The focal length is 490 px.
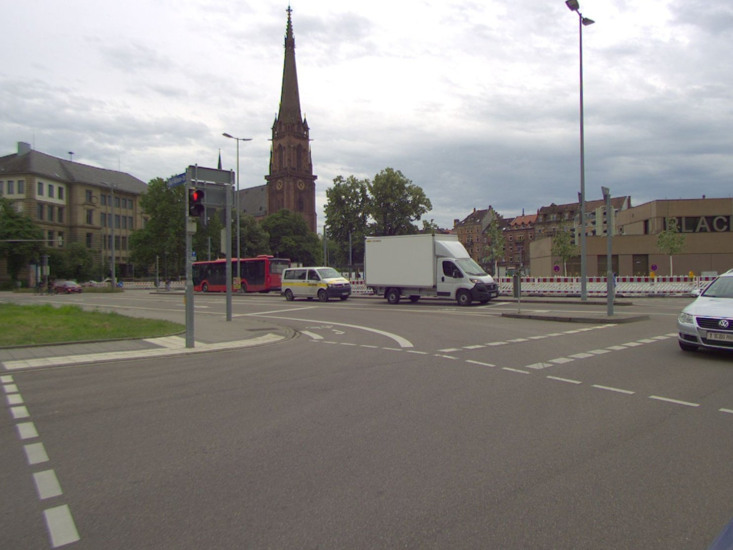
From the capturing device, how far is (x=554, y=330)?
12.1m

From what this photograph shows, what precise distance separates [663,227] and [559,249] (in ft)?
39.9

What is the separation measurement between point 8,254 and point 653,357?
9319 cm

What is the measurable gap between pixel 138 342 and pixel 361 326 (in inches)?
260

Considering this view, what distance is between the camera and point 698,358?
804 cm

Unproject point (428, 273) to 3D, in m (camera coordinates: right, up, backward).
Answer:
(2.87, 0.06, -22.64)

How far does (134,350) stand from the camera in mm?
9432

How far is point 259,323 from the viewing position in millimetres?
16023

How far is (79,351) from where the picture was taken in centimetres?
930

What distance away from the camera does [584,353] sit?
8.62 meters

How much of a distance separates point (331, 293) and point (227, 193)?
11.2 meters

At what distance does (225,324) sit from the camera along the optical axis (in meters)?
15.7

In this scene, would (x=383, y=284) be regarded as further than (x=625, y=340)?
Yes

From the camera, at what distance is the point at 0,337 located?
1072 cm

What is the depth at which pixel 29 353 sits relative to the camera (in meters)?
8.86

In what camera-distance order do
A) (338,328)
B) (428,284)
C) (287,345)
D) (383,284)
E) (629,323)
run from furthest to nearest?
(383,284)
(428,284)
(338,328)
(629,323)
(287,345)

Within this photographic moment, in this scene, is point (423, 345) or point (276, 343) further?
point (276, 343)

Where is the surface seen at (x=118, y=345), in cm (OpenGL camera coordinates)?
(-510, -140, -1006)

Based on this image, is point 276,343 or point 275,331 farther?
point 275,331

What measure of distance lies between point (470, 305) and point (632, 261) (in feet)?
94.4

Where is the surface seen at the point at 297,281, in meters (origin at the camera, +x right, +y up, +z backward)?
(-4.11, -0.35, -28.97)

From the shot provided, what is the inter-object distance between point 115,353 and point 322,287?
18.8m

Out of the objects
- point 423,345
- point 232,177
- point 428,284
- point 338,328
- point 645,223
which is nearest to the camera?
point 423,345
